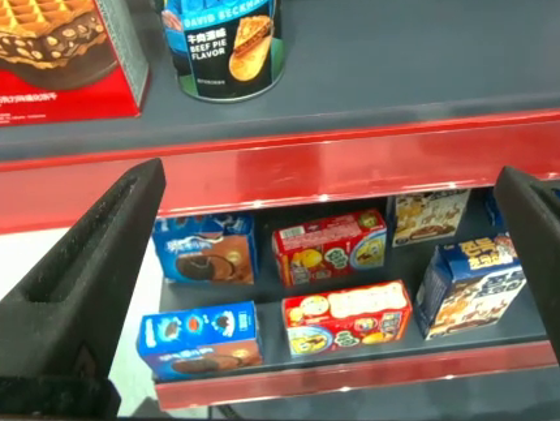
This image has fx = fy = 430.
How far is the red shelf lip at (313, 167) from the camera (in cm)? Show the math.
Physical size ≈ 3.8 cm
Opposite edges: (311, 135), (317, 201)
Size in pixels = √((317 - 311)² + (201 - 135)²) = 66 px
Depth = focal length × physical size / size in pixels = 430 × 3.8 / 66 = 24.8 cm
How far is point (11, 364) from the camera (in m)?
0.067
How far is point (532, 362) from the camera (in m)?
0.579
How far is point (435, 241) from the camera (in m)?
0.651
